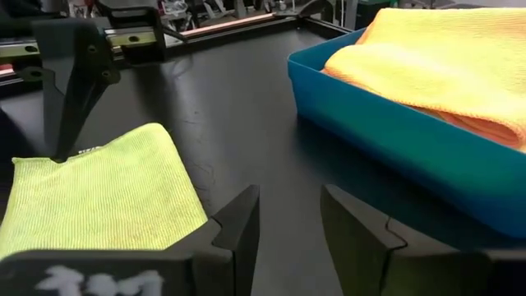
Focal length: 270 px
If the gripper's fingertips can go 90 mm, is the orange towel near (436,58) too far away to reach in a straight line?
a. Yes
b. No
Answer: a
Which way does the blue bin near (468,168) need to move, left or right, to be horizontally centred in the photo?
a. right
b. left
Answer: b
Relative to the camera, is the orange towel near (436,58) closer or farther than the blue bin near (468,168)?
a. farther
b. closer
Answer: a
